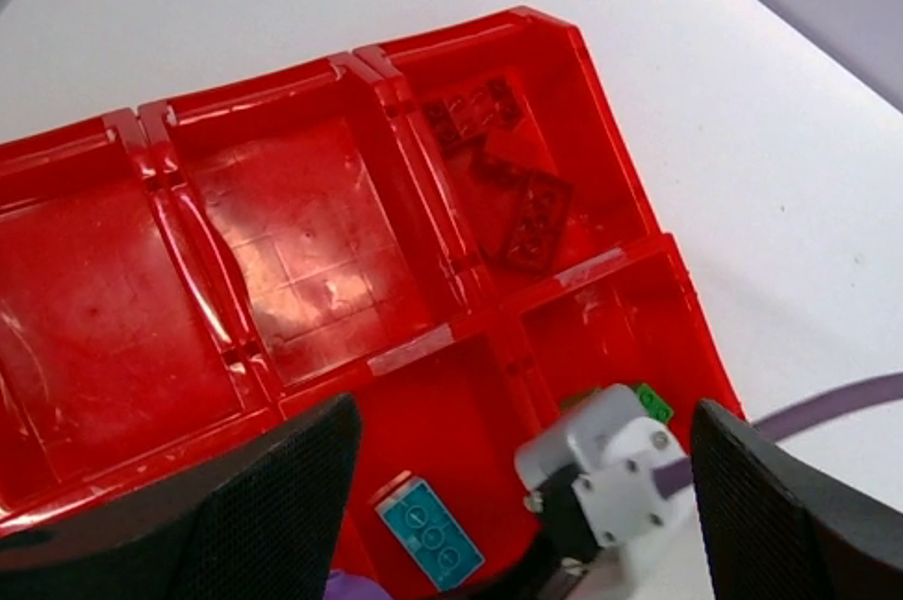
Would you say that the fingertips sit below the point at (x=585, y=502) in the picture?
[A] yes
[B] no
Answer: [B] no
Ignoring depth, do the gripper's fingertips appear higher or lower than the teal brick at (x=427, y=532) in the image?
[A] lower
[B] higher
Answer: [B] higher
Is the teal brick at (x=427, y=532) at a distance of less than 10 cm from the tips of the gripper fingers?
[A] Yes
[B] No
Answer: [B] No
